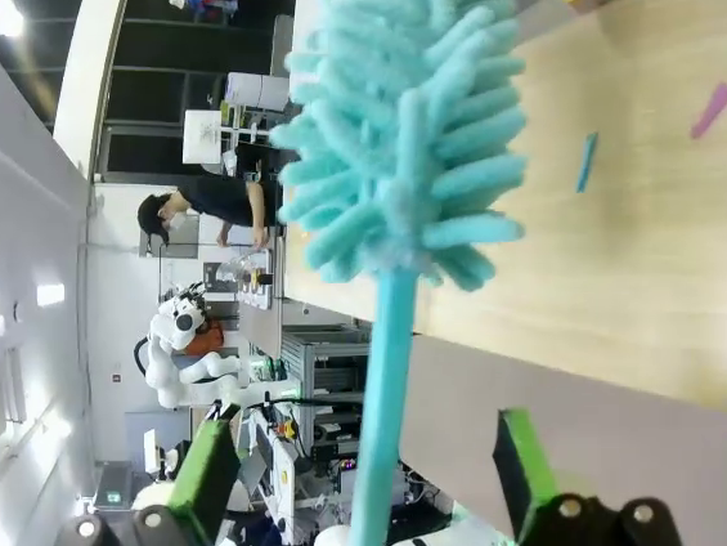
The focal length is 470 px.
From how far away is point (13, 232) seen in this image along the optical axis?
2.96 meters

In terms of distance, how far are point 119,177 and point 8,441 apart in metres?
3.93

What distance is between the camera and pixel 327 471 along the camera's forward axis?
2656 mm

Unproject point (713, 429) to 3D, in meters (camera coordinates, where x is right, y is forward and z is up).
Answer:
(0.404, 0.407, -0.173)

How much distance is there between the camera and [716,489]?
1.266 ft

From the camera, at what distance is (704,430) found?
0.42 meters

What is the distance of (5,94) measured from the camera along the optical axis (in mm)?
2450

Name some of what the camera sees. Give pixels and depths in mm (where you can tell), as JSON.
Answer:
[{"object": "duster", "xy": [403, 143]}, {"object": "shelves", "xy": [634, 232], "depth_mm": 195}]

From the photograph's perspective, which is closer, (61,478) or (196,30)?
(61,478)

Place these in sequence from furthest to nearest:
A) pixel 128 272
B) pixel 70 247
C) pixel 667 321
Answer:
pixel 128 272 → pixel 70 247 → pixel 667 321

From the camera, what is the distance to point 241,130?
438.8 centimetres

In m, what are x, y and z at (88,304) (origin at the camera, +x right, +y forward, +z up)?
(-3.720, 5.551, -0.395)

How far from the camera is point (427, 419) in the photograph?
0.98 metres

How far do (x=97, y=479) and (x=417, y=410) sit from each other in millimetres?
6432

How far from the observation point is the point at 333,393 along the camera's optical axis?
7.970 ft

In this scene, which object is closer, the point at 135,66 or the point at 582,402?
the point at 582,402

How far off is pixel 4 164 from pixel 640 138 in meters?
3.80

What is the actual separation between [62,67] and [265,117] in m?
2.60
